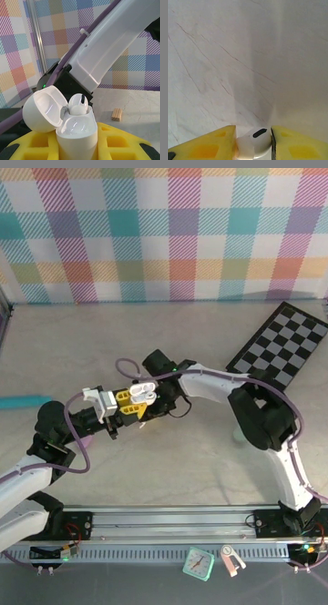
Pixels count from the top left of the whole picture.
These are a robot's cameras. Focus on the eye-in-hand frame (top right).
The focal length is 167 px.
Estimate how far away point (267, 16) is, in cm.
8.7
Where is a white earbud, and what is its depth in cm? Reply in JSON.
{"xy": [255, 141], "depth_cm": 8.3}
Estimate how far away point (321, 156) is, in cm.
6.0
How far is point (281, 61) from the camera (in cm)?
8.8
